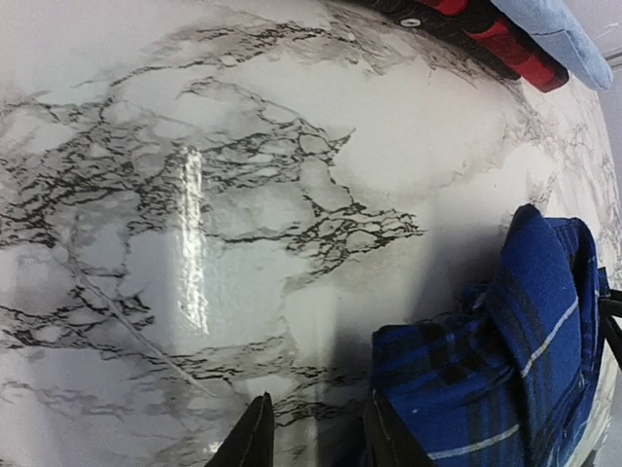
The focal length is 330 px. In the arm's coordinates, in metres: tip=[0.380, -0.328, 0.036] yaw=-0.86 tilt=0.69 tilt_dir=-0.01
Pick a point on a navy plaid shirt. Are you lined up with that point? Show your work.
Navy plaid shirt: at (491, 381)
Where the gripper would land, going straight down: (287, 384)
Error right in the image ≈ 0.050 m
Error up in the image ≈ 0.004 m
Image right, in the arm's axes = (cos(yaw), sin(yaw)) = (cos(-0.86), sin(-0.86)) = (0.652, -0.758)
Image up, in the arm's axes = (-sin(yaw), cos(yaw)) = (0.758, 0.652)
Move = error right × image right + error up × image up = 0.050 × (0.652, -0.758) + 0.004 × (0.758, 0.652) = (0.036, -0.035) m
New position = tip + move = (0.380, -0.328) + (0.036, -0.035) = (0.416, -0.363) m
Distance to move = √(0.036² + (-0.035)²) = 0.050 m
Lined up (within 0.02 m)? 0.050 ≥ 0.02, so no
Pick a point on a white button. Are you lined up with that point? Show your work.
White button: at (409, 21)
Where the gripper would land, going straight down: (287, 384)
Error right in the image ≈ 0.069 m
Error up in the image ≈ 0.178 m
Image right, in the arm's axes = (cos(yaw), sin(yaw)) = (cos(-0.86), sin(-0.86)) = (0.652, -0.758)
Image up, in the arm's axes = (-sin(yaw), cos(yaw)) = (0.758, 0.652)
Move = error right × image right + error up × image up = 0.069 × (0.652, -0.758) + 0.178 × (0.758, 0.652) = (0.180, 0.064) m
New position = tip + move = (0.380, -0.328) + (0.180, 0.064) = (0.560, -0.264) m
Distance to move = √(0.180² + 0.064²) = 0.191 m
Lined up (within 0.02 m)? 0.191 ≥ 0.02, so no
